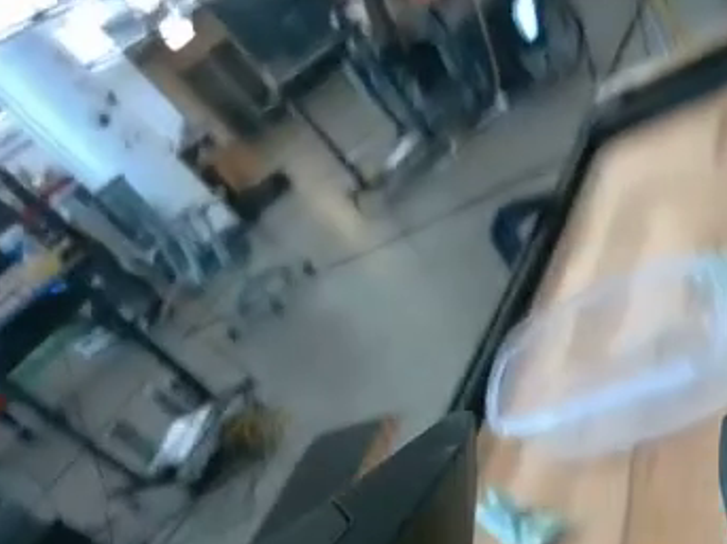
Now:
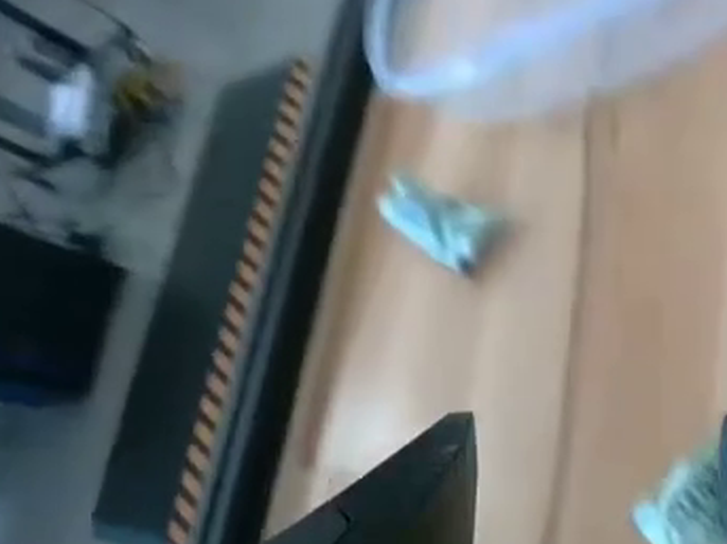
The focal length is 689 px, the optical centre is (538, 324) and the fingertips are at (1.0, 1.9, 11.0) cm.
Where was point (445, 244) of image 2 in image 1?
[522, 540]
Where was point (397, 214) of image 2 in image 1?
[486, 518]
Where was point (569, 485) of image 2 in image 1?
out of view
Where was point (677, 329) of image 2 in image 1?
out of view
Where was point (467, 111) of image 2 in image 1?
[548, 448]
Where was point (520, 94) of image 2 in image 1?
[587, 438]
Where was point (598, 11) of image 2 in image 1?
[643, 390]
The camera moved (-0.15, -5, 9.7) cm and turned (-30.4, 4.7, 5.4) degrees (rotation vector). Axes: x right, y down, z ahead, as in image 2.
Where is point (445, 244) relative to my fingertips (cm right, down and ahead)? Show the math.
Same point in image 1: (522, 540)
Lens distortion: small
With the camera's turn undone = (522, 540) rotated by (30.4, -4.7, -5.4) degrees = (468, 169)
Disparity in y = 169 - 244 = -75 px
Pixels from centre = 169 - 324 = -155 px
Depth = (focal length * move down - pixels from centre * move ahead) / disparity = (689 * (-5) - (-155) * 9.7) / (-75) = (-3445 - (-1503.5)) / (-75) = -1941.5 / (-75) = 25.9 cm
Right of the camera = (x - centre x) * depth / focal length = (445 - 538) * 25.9 / 689 = -3.5 cm
Down from the camera = (y - centre y) * depth / focal length = (244 - 324) * 25.9 / 689 = -3.0 cm
Offset = (right, down, depth) - fingertips = (-3.5, -3.0, 25.9) - (1.0, 1.9, 11.0) = (-4.5, -4.9, 14.9) cm
Between the fingers? no
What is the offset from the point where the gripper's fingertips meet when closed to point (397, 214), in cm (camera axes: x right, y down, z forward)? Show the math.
Same point in image 1: (486, 518)
Lens distortion: small
With the camera's turn undone = (486, 518) rotated by (30.4, -4.7, -5.4) degrees = (429, 151)
Disparity in y = 151 - 214 = -63 px
Pixels from centre = 151 - 324 = -173 px
Depth = (focal length * move down - pixels from centre * move ahead) / disparity = (689 * (-5) - (-173) * 9.7) / (-63) = (-3445 - (-1678.1)) / (-63) = -1766.9 / (-63) = 28.0 cm
Right of the camera = (x - centre x) * depth / focal length = (397 - 538) * 28.0 / 689 = -5.7 cm
Down from the camera = (y - centre y) * depth / focal length = (214 - 324) * 28.0 / 689 = -4.5 cm
Offset = (right, down, depth) - fingertips = (-5.7, -4.5, 28.0) - (1.0, 1.9, 11.0) = (-6.7, -6.4, 17.0) cm
Between the fingers? no
